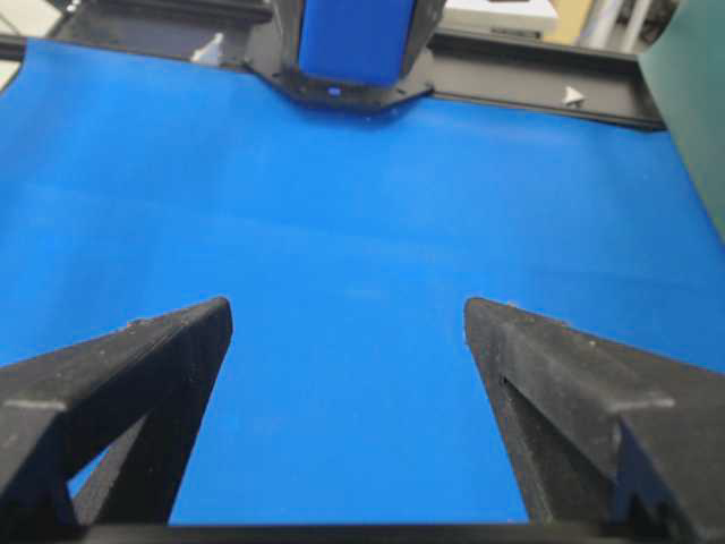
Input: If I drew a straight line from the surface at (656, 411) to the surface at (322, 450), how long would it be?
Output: About 37.1 cm.
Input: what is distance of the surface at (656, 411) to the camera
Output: 9.2 cm or so.
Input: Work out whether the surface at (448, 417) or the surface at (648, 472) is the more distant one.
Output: The surface at (448, 417) is more distant.
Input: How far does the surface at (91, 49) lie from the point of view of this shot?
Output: That's 75.6 cm.
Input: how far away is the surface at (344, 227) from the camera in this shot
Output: 61.1 cm, roughly.
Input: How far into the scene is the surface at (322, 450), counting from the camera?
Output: Its depth is about 44.8 cm.
